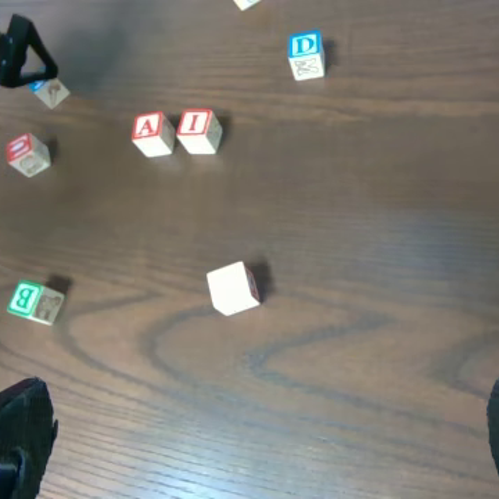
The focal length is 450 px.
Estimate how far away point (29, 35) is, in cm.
41.6
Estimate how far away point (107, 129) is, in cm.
49.2
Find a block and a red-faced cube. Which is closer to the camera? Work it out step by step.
Block: pixel (234, 298), depth ≈ 34.7 cm
Red-faced cube: pixel (201, 130), depth ≈ 41.4 cm
Compare the depths: 34.7 < 41.4
Closer: block
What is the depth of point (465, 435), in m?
0.29
